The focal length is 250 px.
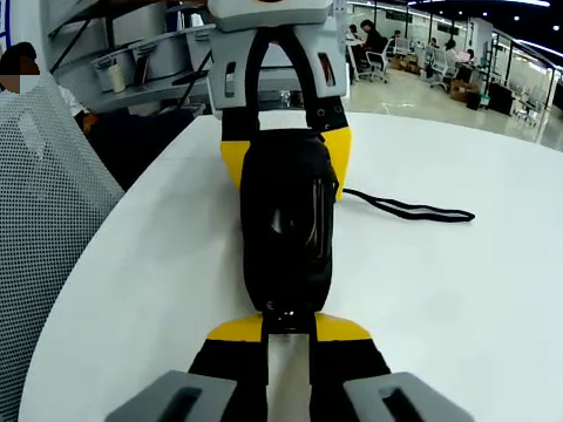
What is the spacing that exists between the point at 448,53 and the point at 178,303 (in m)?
5.427

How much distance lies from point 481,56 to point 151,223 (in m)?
6.201

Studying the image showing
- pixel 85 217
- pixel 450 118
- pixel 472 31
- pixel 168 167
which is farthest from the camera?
pixel 472 31

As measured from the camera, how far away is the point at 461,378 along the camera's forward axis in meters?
0.093

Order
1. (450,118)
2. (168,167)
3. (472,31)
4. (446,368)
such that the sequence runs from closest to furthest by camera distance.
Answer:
(446,368) → (168,167) → (450,118) → (472,31)

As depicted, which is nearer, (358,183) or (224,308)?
(224,308)

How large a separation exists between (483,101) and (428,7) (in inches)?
117.54

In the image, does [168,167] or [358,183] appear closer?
[358,183]

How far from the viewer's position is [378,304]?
143 mm

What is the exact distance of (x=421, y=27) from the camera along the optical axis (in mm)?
3998

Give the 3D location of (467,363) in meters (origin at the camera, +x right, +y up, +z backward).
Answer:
(0.113, -0.098, -0.099)

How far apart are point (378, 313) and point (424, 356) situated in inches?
1.68

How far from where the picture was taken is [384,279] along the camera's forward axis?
156 millimetres

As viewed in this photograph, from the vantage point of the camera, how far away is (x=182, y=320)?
0.139m

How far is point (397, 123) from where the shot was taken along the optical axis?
368mm

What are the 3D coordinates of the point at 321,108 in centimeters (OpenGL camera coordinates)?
(2.6, 6.8, -15.2)

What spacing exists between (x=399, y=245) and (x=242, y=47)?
18.8 cm

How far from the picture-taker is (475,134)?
0.357 m

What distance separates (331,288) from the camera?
155mm

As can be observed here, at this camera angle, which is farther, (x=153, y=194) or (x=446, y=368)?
(x=153, y=194)

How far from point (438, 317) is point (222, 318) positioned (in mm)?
139

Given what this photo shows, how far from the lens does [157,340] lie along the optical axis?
126mm

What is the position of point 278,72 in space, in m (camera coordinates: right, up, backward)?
(-0.016, 0.539, -0.855)
